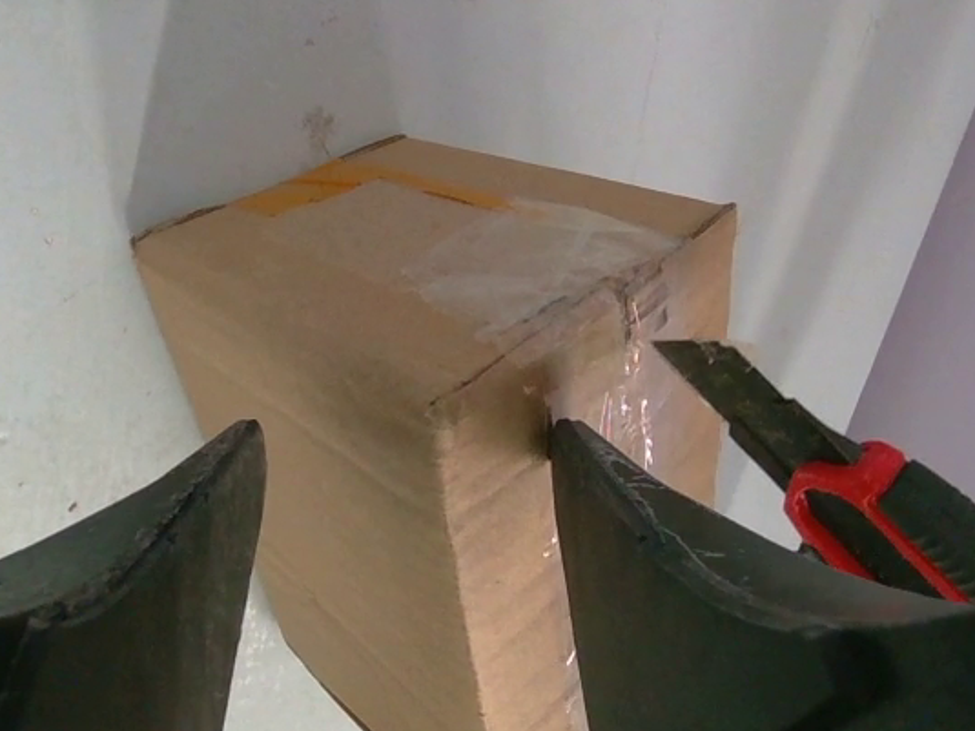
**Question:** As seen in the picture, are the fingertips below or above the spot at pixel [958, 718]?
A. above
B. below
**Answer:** A.

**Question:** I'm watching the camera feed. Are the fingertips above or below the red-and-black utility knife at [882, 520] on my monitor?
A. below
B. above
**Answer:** B.

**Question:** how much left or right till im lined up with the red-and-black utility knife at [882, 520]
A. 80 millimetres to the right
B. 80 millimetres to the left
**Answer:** A.

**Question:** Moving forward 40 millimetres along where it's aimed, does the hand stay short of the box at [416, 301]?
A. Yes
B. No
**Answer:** B.

